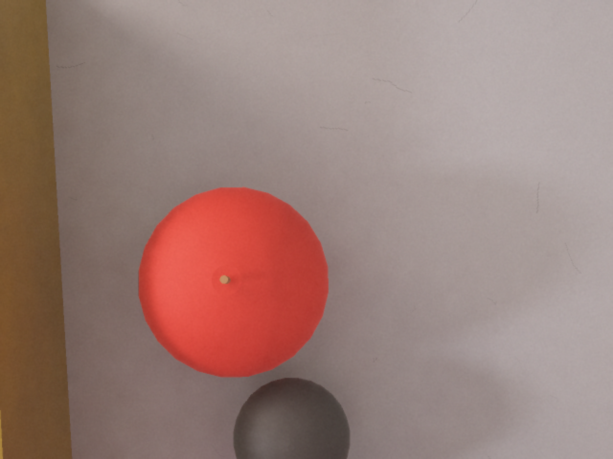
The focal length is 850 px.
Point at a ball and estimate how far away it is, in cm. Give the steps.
Location: (291, 423)
Edge pixels: (237, 418), (346, 418)
Apparent size = 346 - 237 = 109 px
Actual size ≈ 3.9 cm
Distance from the camera = focal length * actual size / apparent size = 850 * 3.9 / 109 = 30.4 cm
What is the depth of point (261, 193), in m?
0.298
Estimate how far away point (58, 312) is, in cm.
32.8
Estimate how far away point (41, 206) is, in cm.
31.6
